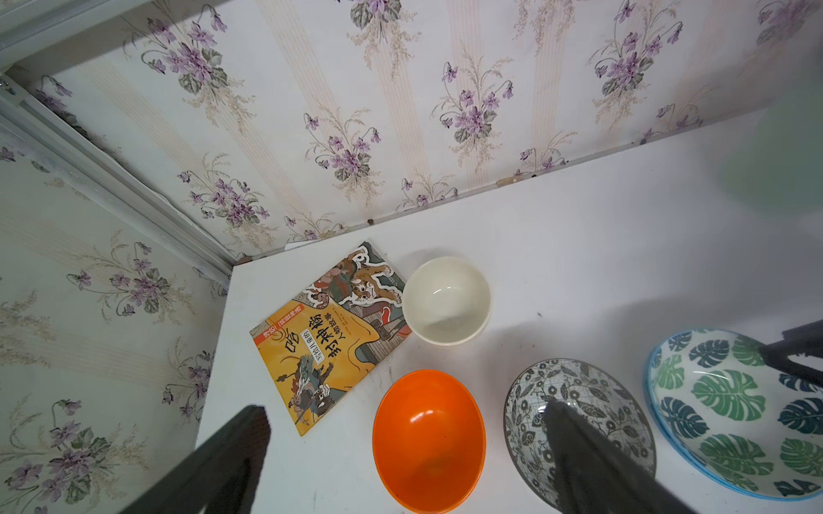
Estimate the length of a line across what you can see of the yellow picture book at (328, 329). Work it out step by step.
Actual size ≈ 16.8 cm
Edge pixels: (300, 293), (365, 376)
Size in pixels = √((365 − 300)² + (376 − 293)²) = 105 px
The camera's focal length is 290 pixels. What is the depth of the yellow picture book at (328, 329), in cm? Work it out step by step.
Depth = focal length × actual size ÷ size in pixels = 290 × 16.8 ÷ 105 = 46.4 cm
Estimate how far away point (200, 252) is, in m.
0.545
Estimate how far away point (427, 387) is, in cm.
31.8
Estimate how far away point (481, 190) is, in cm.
55.0
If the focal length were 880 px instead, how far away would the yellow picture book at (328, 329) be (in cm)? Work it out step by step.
Depth = focal length × actual size ÷ size in pixels = 880 × 16.8 ÷ 105 = 140.8 cm
